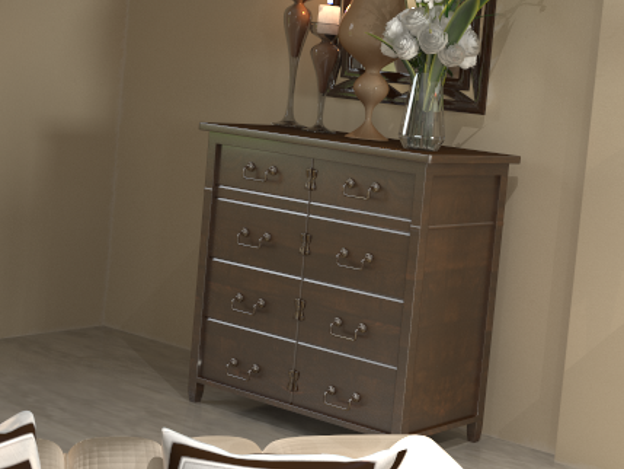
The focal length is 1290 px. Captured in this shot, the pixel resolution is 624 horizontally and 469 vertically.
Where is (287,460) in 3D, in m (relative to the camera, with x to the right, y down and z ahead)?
(-0.03, 0.25, 1.44)

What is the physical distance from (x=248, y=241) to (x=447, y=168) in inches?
26.2

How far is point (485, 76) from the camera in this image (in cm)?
359

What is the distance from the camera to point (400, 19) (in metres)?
3.31

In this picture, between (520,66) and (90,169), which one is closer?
(520,66)

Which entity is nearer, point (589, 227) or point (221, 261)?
point (589, 227)

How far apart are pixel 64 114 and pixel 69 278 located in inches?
22.6

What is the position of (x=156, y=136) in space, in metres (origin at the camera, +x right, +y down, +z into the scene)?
(-0.53, -0.34, 4.55)

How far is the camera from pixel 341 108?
3.99 m

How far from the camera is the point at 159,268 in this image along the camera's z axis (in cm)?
456

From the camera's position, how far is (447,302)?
11.2 feet

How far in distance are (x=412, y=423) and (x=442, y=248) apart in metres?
0.46

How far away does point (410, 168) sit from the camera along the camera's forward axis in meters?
3.26

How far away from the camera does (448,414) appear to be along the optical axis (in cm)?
349

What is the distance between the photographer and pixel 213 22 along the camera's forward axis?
14.2ft

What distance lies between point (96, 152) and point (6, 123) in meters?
0.38

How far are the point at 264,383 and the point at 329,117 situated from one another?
89 cm

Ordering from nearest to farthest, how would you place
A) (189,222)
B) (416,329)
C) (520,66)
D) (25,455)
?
(25,455) → (416,329) → (520,66) → (189,222)

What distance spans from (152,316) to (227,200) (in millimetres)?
1016

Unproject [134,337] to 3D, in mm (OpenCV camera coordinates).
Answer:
(-611, 355, 4614)

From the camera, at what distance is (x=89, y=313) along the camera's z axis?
4.71m

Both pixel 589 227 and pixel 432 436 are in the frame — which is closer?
pixel 589 227

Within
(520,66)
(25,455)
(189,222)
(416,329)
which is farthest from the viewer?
(189,222)
